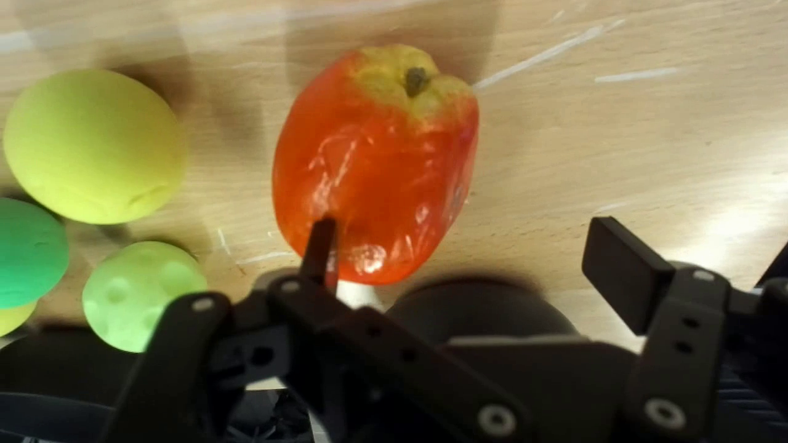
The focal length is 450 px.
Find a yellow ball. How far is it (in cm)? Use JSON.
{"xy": [94, 140], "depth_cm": 16.0}
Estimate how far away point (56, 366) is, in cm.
33.7
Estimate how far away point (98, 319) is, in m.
0.247
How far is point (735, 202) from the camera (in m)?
0.226
